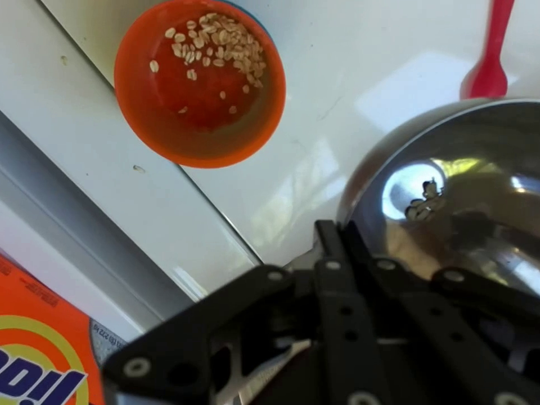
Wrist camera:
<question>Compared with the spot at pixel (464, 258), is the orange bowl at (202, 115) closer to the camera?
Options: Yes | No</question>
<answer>No</answer>
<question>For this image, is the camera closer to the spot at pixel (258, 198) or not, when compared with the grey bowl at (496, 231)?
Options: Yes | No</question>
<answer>No</answer>
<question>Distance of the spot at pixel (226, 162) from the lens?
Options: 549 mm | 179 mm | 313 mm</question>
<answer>313 mm</answer>
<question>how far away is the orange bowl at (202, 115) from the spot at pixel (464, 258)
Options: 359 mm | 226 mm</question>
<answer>226 mm</answer>
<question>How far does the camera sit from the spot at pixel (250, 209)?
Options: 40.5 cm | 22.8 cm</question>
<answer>40.5 cm</answer>
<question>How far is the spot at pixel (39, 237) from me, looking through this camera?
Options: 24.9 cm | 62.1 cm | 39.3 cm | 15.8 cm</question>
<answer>39.3 cm</answer>
